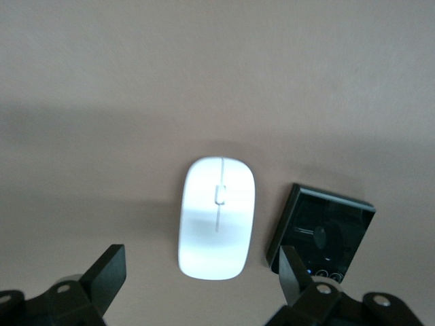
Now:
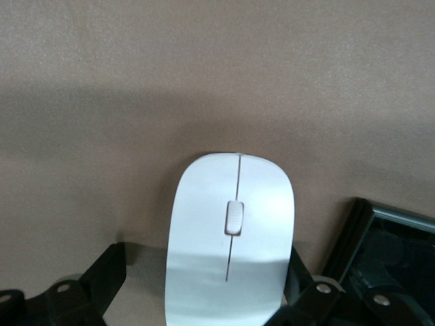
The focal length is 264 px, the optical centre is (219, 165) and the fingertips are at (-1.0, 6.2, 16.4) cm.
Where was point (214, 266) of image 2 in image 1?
[209, 223]
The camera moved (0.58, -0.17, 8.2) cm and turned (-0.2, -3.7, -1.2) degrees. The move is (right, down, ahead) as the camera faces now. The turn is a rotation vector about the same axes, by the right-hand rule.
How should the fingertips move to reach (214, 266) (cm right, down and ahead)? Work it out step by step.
In image 1: (209, 223)
Lens distortion: small
Without the rotation = (209, 223) rotated by (0.2, 3.7, 1.2) degrees = (225, 222)
Parallax in y = 222 - 266 = -44 px
Pixels from centre = 222 - 165 = 57 px
Depth = (focal length * move down - pixels from centre * move ahead) / parallax = (264 * (-0.17) - 57 * 8.2) / (-44) = (-44.88 - 467.4) / (-44) = -512.28 / (-44) = 11.6 cm
Right of the camera = (x - centre x) * depth / focal length = (214 - 219) * 11.6 / 264 = -0.2 cm
Down from the camera = (y - centre y) * depth / focal length = (266 - 165) * 11.6 / 264 = 4.4 cm
From the fingertips = (right, down, depth) - fingertips = (-0.2, 4.4, 11.6) - (-1.0, 6.2, 16.4) = (0.8, -1.8, -4.8) cm
Is that point where the fingertips would close? no
